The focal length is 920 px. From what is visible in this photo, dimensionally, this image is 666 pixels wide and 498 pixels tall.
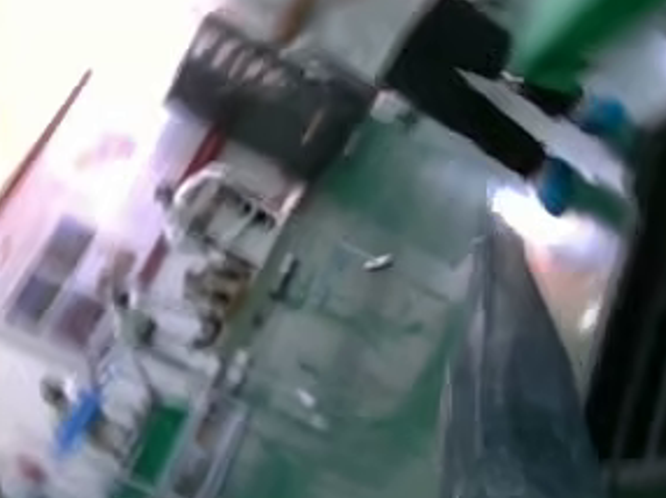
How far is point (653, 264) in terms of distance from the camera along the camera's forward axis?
2.214ft

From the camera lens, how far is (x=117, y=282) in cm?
704.1

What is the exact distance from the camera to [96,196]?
7292 millimetres

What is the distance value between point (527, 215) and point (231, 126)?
162.06 inches

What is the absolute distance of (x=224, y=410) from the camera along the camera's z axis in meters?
6.657

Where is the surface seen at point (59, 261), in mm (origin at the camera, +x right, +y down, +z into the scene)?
(-2015, 113, 7112)

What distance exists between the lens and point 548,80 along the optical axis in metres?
1.980

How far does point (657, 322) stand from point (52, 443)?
21.475ft

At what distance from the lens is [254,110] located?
24.130 ft

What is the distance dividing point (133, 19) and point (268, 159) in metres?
1.671

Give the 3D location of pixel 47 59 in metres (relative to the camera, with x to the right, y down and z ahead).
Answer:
(-2.208, -1.466, 7.650)

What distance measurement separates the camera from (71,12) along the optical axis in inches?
304.97

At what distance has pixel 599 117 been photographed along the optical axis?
3.234 m

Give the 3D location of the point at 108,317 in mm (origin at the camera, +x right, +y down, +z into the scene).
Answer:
(-1625, 517, 6910)

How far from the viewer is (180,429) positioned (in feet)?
21.673

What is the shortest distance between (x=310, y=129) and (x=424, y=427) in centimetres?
414.4

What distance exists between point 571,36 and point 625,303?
4.334 feet
